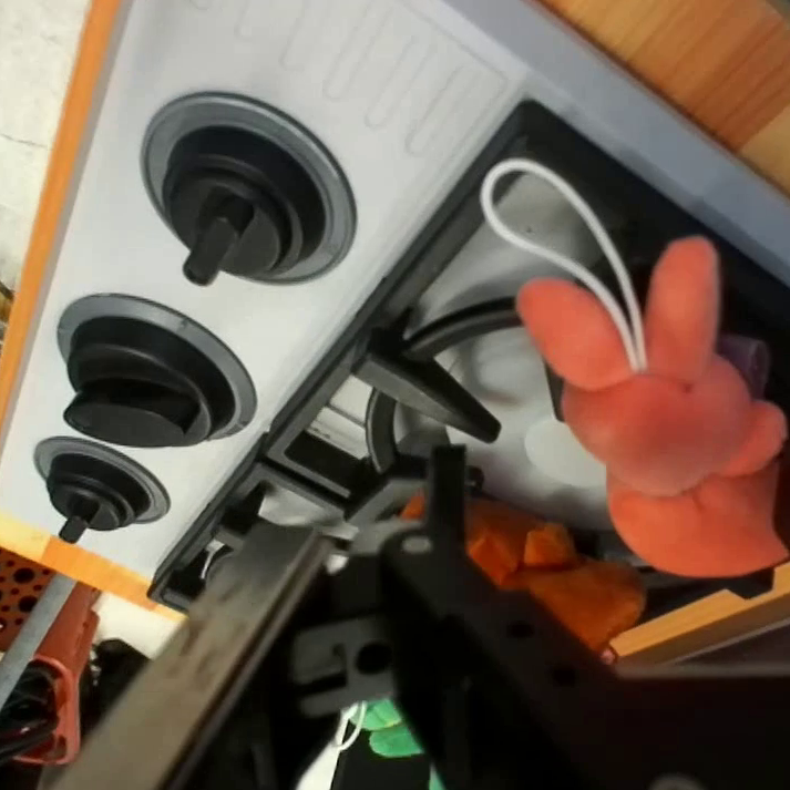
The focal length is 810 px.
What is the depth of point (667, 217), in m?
0.161
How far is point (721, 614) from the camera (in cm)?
30.0
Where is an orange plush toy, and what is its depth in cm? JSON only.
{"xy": [669, 422], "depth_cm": 15.0}
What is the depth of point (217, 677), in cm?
9.0
